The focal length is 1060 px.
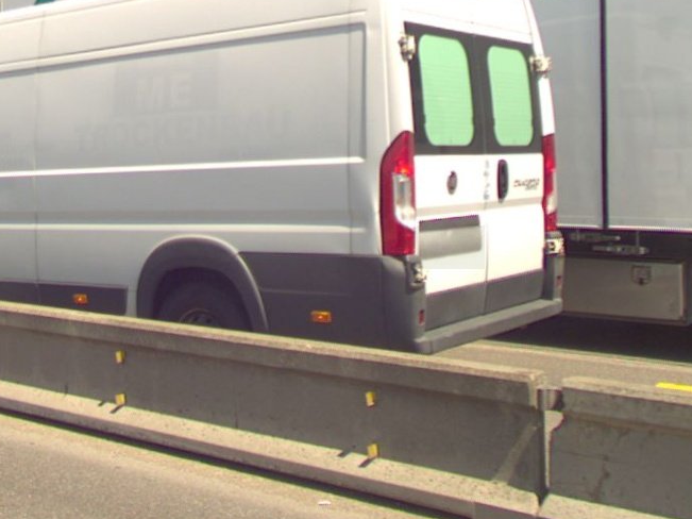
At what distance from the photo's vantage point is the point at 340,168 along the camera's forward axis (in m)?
5.43

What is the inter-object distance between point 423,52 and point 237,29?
1201 mm

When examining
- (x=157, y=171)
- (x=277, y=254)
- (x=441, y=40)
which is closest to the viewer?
(x=441, y=40)

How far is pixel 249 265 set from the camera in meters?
5.71

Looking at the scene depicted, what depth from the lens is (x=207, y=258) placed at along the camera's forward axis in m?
5.85

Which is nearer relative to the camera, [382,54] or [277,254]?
[382,54]

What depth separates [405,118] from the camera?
5252mm

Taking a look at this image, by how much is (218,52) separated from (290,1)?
1.74 feet

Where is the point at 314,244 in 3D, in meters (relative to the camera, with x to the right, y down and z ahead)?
(-0.17, -0.08, 5.54)

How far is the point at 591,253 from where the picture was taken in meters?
6.66

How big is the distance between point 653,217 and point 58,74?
13.6 ft

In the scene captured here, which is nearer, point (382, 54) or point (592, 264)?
point (382, 54)

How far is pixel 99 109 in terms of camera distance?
248 inches

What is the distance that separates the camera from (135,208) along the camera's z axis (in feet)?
20.3

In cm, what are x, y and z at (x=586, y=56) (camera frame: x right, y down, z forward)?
(145, -121, 674)

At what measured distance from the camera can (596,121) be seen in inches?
263

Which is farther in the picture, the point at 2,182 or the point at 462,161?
the point at 2,182

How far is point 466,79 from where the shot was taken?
5.16m

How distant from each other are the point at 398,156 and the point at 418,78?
0.38 metres

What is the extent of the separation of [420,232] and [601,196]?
1.97 m

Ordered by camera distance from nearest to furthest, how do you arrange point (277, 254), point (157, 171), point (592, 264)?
point (277, 254)
point (157, 171)
point (592, 264)

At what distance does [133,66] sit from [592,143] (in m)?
2.79

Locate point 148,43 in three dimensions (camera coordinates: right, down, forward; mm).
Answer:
(-1162, -1238, 6116)
